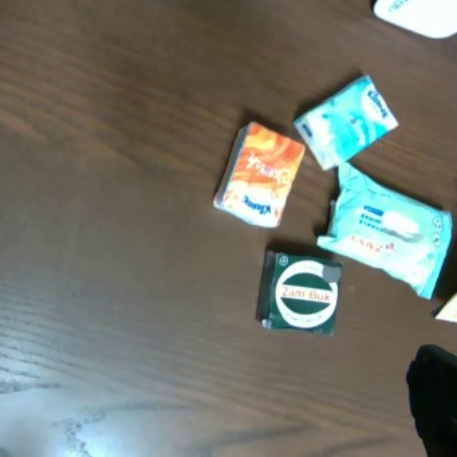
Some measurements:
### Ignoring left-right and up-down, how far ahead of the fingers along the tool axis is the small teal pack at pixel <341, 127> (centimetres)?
approximately 29.2 centimetres

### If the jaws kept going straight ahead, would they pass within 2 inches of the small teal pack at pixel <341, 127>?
no

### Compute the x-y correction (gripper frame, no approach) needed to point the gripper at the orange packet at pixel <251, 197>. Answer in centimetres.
right by 4.4 centimetres, down by 6.8 centimetres

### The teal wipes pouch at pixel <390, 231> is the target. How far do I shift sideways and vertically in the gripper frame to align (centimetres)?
right by 16.5 centimetres, down by 10.2 centimetres

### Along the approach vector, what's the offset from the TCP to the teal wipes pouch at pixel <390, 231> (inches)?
approximately 10.1 inches

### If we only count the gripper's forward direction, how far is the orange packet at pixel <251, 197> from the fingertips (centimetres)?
approximately 25.0 centimetres

